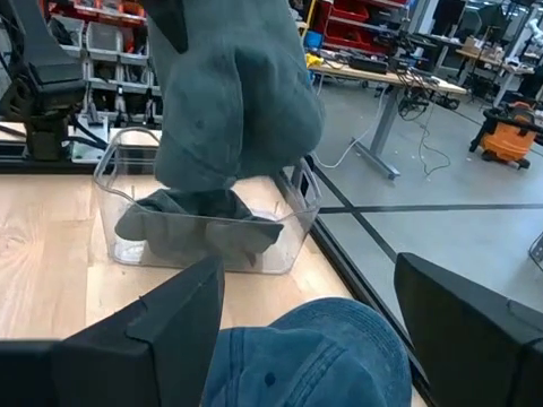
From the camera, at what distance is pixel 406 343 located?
0.395 meters

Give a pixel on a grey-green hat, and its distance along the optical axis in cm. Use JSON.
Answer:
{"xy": [231, 103], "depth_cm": 32.8}

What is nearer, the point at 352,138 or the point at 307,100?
the point at 307,100

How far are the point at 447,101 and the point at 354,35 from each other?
2.016 metres

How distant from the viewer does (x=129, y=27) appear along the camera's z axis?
1.895m

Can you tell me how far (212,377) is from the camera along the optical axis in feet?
0.942

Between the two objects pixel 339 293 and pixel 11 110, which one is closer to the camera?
pixel 339 293

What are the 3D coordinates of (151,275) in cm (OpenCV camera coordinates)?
(-13.9, 8.3, 41.9)

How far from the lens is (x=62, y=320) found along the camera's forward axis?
34.6 cm

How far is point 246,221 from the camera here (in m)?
0.405

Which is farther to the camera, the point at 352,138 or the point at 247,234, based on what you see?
the point at 352,138

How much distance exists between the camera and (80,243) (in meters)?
0.439

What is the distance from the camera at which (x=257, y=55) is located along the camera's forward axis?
32.5 centimetres

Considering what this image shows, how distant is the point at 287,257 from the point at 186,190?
0.161m

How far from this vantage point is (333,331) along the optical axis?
13.80 inches

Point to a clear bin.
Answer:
[293, 215]

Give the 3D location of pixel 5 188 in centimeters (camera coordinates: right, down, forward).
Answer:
(-36.8, -2.1, 49.6)

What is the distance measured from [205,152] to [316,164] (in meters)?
2.553

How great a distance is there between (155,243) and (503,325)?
402mm
